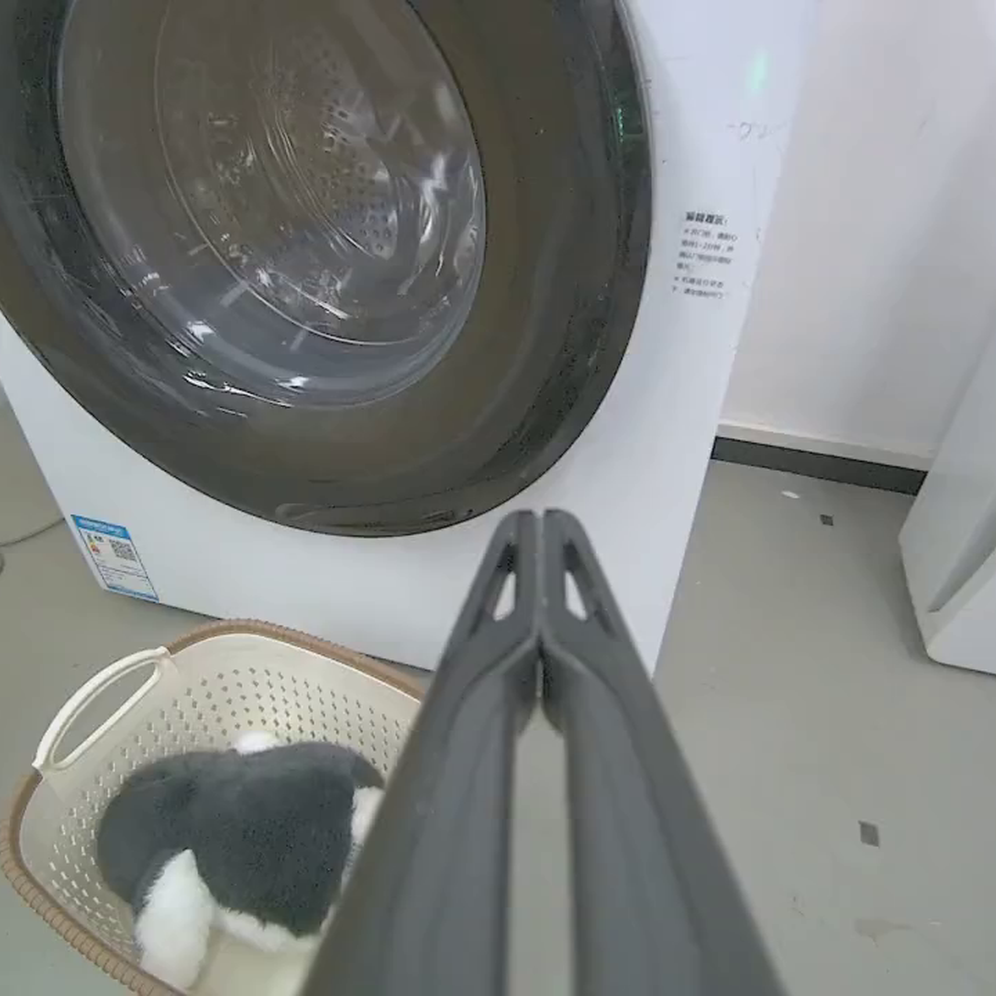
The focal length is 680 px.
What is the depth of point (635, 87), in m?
0.316
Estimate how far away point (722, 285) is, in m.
0.386
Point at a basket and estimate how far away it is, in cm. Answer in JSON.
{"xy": [249, 675], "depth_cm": 58.5}
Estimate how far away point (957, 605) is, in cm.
68.7
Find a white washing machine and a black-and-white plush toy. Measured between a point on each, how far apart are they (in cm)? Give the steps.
White washing machine: at (354, 230), depth ≈ 47.9 cm
Black-and-white plush toy: at (231, 825), depth ≈ 46.1 cm
Gap in the image plane ≈ 42.2 cm
Depth gap = 47.9 − 46.1 = 1.8 cm
Total distance = √(gap in the image plane² + depth gap²) = √(42.2² + 1.8²) = 42.2 cm
